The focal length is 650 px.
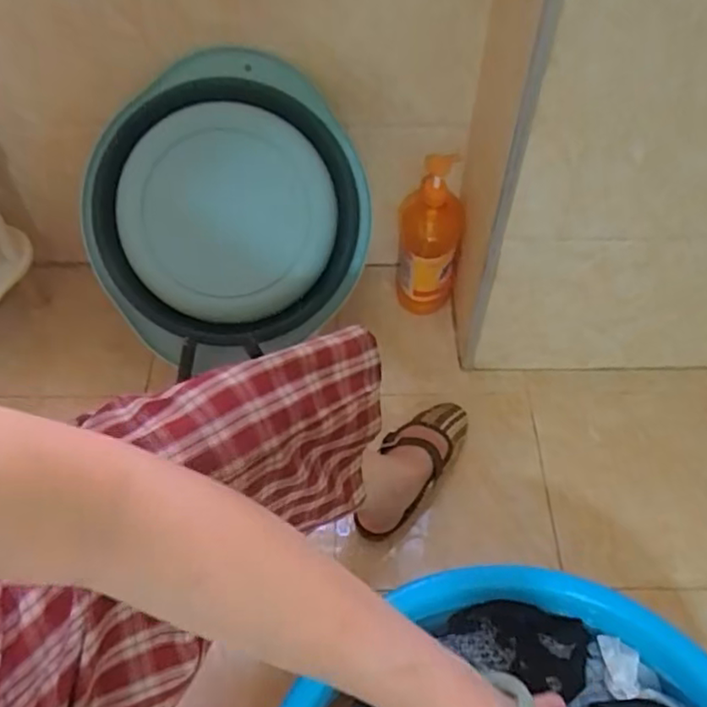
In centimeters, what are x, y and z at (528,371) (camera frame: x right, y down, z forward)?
(27.4, 2.9, 101.8)

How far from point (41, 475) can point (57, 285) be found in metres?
0.892

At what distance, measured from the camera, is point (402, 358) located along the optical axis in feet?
3.409

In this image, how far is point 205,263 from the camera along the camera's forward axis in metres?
0.841

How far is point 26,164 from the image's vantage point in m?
0.988

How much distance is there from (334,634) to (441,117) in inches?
32.26

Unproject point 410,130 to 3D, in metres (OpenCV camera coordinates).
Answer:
(0.086, -0.334, 0.970)

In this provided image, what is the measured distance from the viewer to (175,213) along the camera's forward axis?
2.764 feet

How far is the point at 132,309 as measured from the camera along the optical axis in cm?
84.0

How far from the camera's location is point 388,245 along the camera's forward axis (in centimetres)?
114.1

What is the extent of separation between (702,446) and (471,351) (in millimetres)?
363

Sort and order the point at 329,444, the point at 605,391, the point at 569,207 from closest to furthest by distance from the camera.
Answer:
the point at 329,444, the point at 569,207, the point at 605,391

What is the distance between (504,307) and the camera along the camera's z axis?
91.8 cm

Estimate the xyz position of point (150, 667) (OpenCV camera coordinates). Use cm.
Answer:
(-14.5, 22.5, 46.3)

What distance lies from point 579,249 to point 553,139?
169mm

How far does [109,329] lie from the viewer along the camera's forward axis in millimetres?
1055

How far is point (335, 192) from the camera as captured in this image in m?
0.863

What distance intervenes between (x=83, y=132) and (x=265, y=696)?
31.77 inches

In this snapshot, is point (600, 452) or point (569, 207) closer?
point (569, 207)

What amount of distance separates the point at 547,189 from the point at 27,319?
0.835 meters

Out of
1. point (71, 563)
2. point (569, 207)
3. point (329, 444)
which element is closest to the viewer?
point (71, 563)

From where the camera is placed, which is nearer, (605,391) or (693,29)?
(693,29)

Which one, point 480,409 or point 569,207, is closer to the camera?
point 569,207
